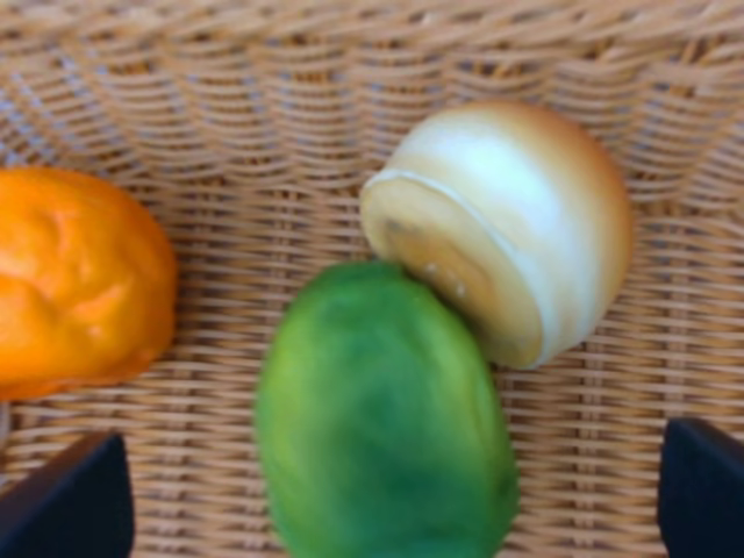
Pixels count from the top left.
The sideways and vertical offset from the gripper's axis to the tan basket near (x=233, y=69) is 41 mm to the left and 55 mm up.
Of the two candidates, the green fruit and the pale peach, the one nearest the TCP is the green fruit.
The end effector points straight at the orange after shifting 73 mm to the left and 12 mm up.
